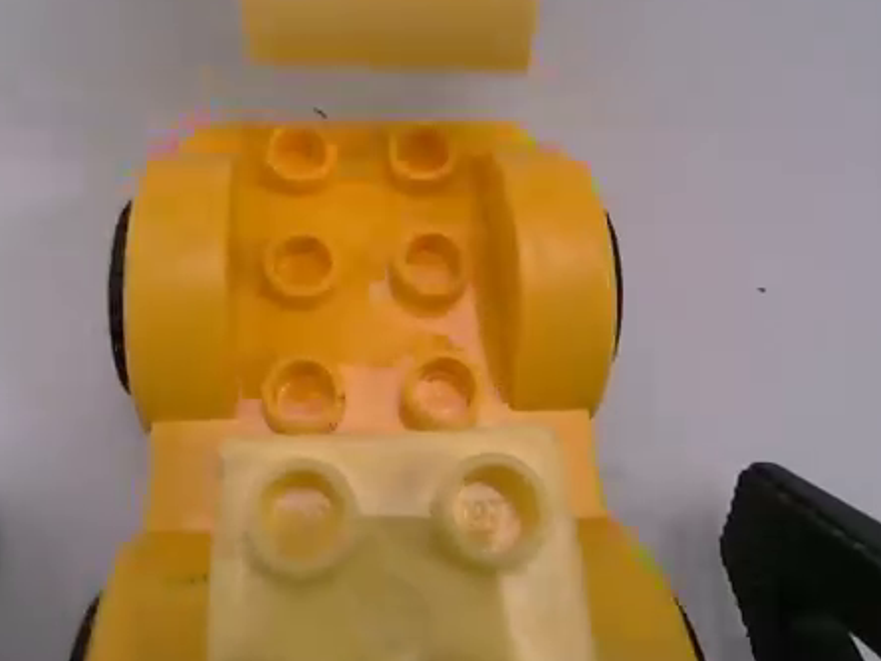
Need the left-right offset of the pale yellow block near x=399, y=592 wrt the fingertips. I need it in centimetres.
right 0.3 centimeters

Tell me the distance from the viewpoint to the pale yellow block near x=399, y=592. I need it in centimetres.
~6.4 centimeters

